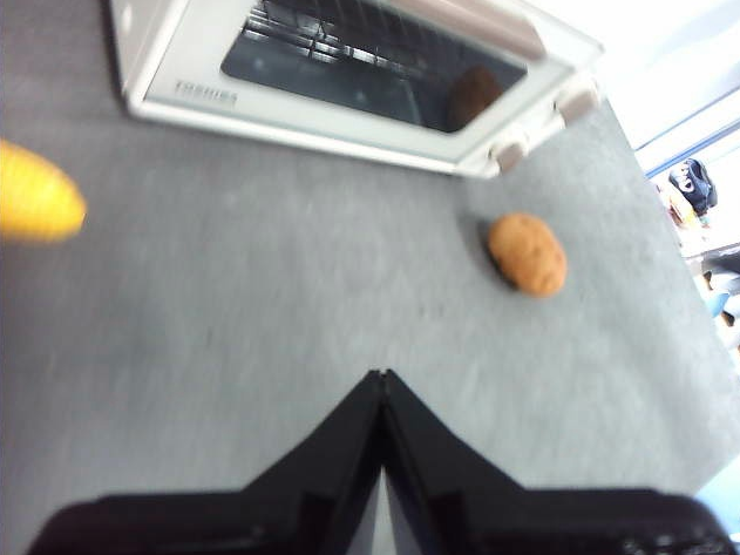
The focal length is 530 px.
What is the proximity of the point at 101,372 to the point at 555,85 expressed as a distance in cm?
38.8

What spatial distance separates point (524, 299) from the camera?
564 millimetres

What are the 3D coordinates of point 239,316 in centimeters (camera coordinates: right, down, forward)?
(-8.7, 2.6, 35.8)

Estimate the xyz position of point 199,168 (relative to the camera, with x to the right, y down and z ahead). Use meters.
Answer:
(-0.122, -0.079, 0.387)

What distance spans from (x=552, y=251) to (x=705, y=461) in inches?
14.37

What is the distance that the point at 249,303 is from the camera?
0.37 meters

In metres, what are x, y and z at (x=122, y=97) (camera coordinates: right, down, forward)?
(-0.171, -0.124, 0.374)

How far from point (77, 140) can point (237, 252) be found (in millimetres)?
119

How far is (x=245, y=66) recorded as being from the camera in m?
0.33

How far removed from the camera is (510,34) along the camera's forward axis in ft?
1.10

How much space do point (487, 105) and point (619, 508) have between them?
0.43 m

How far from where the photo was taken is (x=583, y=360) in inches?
22.95

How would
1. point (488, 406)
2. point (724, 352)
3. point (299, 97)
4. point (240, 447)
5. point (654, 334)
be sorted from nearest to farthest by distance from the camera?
point (240, 447) < point (299, 97) < point (488, 406) < point (654, 334) < point (724, 352)

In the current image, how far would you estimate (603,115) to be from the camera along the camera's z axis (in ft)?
3.08

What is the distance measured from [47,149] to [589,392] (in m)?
0.53

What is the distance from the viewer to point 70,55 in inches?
14.31

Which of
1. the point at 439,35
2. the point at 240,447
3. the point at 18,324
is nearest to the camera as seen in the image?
the point at 18,324

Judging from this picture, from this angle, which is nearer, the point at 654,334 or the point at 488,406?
the point at 488,406

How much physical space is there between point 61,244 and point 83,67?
136mm

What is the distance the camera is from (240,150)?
0.42 m

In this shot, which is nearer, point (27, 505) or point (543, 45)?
point (27, 505)

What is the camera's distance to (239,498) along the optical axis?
2.26 inches

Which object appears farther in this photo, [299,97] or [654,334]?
[654,334]
